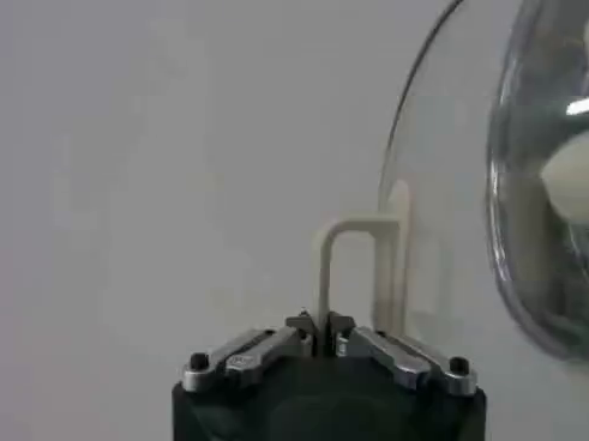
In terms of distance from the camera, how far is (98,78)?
585 millimetres

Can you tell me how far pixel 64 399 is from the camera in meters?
0.585

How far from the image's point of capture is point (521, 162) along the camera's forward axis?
0.350 metres

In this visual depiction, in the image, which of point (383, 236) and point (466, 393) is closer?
point (466, 393)

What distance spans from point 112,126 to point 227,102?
179 millimetres

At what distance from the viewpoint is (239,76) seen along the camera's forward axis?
53.9 centimetres

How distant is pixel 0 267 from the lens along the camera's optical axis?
60.7 centimetres

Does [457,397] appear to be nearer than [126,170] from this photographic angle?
Yes

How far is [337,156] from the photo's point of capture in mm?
524

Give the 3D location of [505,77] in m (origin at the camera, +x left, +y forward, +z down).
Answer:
(-0.187, 0.346, -0.127)

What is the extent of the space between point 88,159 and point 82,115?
0.067 meters

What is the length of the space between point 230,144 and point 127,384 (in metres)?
0.373

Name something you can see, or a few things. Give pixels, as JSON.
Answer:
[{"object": "cover", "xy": [432, 227]}]

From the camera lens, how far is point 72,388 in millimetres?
583

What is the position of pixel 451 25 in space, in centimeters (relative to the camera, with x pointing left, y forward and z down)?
(-19.8, 49.5, -24.5)

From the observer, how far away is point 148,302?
0.566 metres

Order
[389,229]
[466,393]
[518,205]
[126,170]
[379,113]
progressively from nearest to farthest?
[466,393] → [389,229] → [518,205] → [379,113] → [126,170]

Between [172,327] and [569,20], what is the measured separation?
55.6cm
